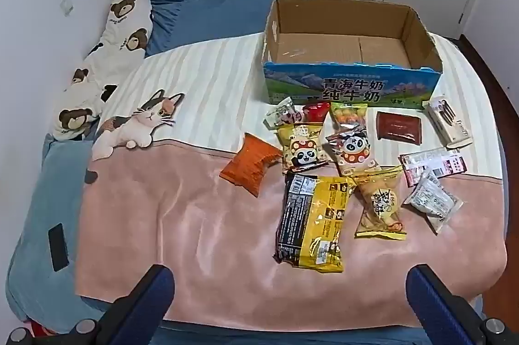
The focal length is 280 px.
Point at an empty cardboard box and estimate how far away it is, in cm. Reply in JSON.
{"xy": [347, 49], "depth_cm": 53.6}
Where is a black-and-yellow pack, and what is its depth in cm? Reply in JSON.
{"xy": [315, 221], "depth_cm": 40.8}
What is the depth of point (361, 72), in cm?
41.4
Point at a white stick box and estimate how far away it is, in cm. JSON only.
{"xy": [448, 122], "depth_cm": 44.1}
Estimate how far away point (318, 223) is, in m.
0.41
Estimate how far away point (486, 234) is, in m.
0.38
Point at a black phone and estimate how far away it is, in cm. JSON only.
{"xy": [58, 248], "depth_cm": 67.2}
